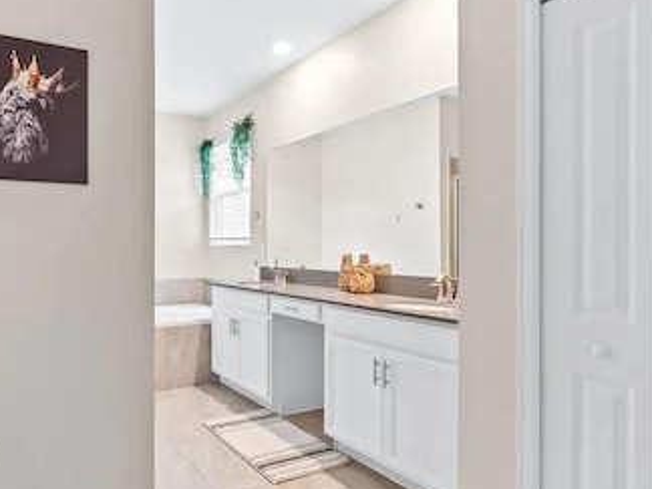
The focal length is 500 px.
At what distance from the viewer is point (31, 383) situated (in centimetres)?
123

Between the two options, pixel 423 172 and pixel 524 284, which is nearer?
pixel 524 284

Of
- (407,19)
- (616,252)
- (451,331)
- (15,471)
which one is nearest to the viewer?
(15,471)

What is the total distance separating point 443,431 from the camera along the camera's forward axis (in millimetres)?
2258

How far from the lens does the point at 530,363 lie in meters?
1.83

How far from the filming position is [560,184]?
180 cm

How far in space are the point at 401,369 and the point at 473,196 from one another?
0.88 metres

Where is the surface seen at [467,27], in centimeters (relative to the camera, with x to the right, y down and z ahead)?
(49, -81, 206)

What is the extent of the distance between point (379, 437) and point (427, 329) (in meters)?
0.65

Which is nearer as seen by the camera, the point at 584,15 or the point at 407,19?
the point at 584,15

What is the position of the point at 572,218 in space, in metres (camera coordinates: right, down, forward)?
(0.72, -0.08, 1.77)

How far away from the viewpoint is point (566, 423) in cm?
178

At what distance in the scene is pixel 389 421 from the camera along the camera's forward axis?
2.50m

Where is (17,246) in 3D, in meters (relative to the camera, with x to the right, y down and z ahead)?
(-0.85, 0.01, 1.22)

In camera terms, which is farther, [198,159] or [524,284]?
[198,159]

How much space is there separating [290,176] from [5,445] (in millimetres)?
3157

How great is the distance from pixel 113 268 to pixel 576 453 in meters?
1.53

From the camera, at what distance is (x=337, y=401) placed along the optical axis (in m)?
2.80

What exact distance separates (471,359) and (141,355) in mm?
1218

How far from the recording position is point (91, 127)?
1350 millimetres

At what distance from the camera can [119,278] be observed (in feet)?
4.59

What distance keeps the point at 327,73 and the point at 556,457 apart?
2724 millimetres

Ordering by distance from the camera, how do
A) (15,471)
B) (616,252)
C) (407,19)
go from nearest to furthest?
1. (15,471)
2. (616,252)
3. (407,19)
